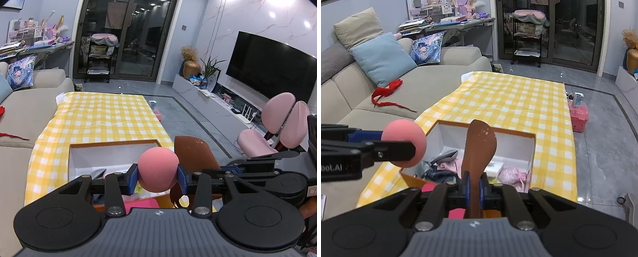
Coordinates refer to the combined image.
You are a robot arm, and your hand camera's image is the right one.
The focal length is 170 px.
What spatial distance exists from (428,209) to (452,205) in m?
0.02

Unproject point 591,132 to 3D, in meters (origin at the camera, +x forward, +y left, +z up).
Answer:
(1.156, -0.888, -0.024)

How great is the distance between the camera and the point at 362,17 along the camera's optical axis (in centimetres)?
92.3

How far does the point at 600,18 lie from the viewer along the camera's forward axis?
1644 mm

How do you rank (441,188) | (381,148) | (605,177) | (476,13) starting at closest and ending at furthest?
(441,188) → (381,148) → (605,177) → (476,13)

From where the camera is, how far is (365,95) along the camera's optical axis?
1.02m

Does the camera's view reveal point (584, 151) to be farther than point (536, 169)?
Yes

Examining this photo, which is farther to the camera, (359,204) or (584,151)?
(584,151)

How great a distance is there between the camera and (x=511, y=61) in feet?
8.32

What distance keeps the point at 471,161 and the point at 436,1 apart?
2.17 m

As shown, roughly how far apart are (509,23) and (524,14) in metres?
0.43

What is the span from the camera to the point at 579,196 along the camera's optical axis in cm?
77.9

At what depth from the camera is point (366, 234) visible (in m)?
0.04

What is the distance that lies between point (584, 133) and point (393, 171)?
1269 mm

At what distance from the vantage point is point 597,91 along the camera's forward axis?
5.564ft

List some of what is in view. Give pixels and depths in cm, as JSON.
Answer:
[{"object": "counter", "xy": [512, 100], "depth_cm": 78.4}]

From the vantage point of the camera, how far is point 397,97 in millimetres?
888

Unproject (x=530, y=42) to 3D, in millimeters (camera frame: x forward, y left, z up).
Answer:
(2313, -781, 1305)
